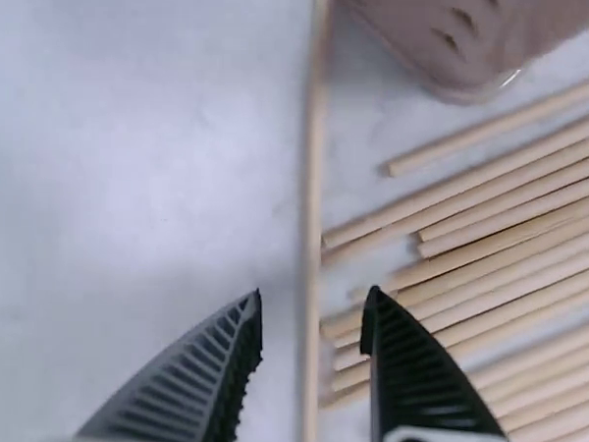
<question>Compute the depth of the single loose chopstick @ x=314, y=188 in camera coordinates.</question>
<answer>17 centimetres.</answer>
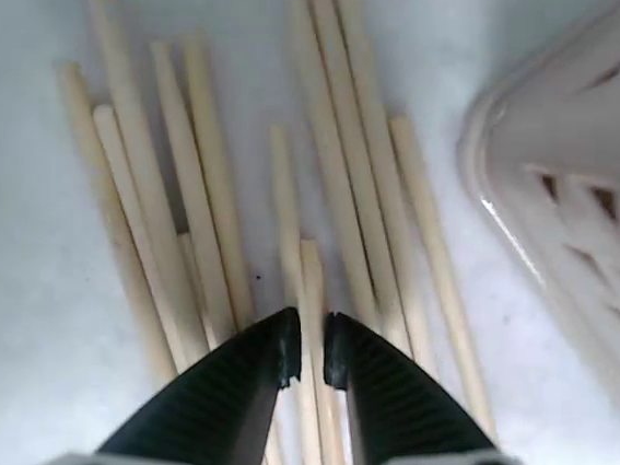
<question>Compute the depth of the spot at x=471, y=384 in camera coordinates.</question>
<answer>14 centimetres.</answer>
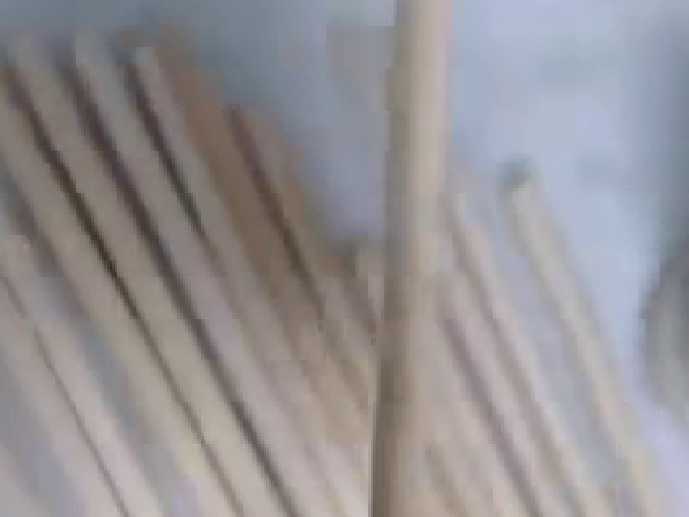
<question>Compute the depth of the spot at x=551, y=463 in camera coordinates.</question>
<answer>18 centimetres.</answer>
